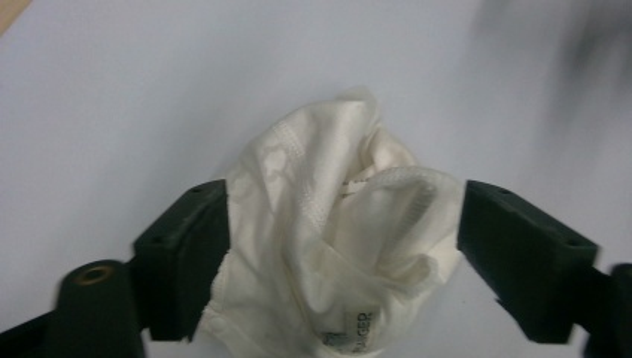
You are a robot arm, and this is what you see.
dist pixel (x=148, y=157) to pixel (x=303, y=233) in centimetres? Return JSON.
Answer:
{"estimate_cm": 15}
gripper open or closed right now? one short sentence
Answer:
The gripper is open, with its two fingers spread apart.
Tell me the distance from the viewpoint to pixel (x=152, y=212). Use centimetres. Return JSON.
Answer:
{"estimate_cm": 21}
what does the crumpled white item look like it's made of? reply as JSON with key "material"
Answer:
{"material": "fabric"}
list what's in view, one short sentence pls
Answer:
A crumpled white garment or cloth with a printed label, a pale flat surface, and two black gripper fingers.
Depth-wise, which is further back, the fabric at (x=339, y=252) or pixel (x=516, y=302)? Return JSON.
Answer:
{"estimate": "fabric at (x=339, y=252)"}
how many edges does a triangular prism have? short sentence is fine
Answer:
A triangular prism has nine edges.
